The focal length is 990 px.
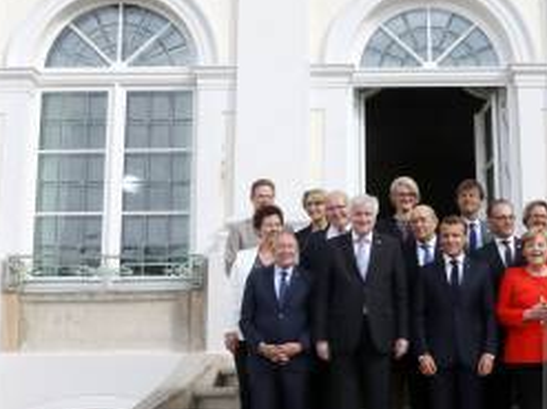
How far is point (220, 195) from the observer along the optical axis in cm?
1001

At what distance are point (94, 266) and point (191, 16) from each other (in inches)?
107

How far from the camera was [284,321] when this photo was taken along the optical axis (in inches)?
255

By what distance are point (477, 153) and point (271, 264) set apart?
15.8 feet

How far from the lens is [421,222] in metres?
6.60

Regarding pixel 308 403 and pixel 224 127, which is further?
pixel 224 127

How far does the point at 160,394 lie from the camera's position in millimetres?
8306

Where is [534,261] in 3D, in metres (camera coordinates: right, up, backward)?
(1.70, -0.38, -6.33)

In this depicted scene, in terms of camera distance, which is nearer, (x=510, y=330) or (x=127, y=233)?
(x=510, y=330)

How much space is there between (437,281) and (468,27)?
4.72 m

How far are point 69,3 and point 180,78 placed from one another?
4.60 ft

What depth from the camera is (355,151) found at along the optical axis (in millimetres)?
10187

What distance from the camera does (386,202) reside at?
15.8 meters

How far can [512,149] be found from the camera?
9.97m

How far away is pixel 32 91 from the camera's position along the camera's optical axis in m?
10.5

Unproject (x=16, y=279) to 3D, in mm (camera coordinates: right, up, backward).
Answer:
(-2415, -723, -9937)

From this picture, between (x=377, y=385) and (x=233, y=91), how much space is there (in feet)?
15.2

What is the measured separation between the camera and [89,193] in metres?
10.4

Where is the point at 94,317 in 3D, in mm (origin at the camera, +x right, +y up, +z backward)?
(-1687, -1083, -9838)

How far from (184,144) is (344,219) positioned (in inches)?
151
